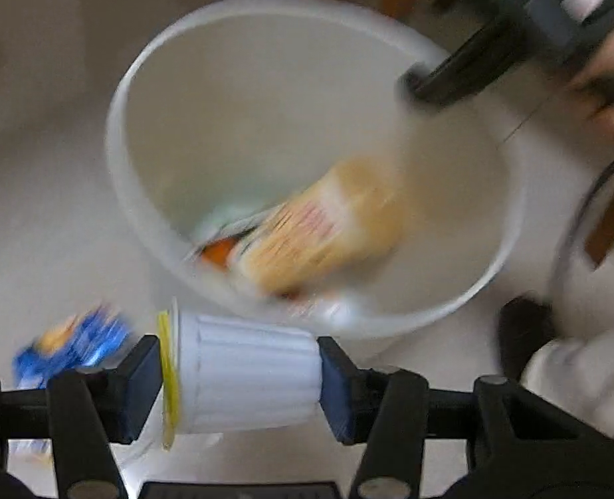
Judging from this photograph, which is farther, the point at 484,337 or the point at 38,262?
the point at 484,337

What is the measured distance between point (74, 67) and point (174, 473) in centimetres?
52.9

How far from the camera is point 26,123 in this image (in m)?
0.52

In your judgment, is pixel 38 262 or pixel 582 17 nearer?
pixel 582 17

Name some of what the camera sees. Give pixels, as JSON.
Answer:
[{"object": "white bin", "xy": [139, 76]}, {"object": "white ribbed cup", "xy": [248, 375]}]

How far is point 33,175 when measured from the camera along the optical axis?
1.614 ft

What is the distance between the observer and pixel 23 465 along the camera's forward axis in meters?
0.34

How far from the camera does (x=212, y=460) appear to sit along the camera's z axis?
408 mm

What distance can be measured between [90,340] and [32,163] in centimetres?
24.6

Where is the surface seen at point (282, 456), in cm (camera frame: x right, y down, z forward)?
(-1.8, 19.3, 42.6)

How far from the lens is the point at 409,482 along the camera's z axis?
66mm

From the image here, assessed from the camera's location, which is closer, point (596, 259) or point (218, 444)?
point (218, 444)

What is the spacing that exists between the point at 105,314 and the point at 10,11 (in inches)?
21.89

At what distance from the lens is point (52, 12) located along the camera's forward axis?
62.0 centimetres

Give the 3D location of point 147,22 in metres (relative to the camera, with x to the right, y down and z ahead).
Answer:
(-0.232, -0.343, 0.649)

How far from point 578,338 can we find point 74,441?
0.66 meters

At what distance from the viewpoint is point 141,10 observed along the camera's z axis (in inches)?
26.04

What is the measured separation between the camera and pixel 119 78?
587 millimetres
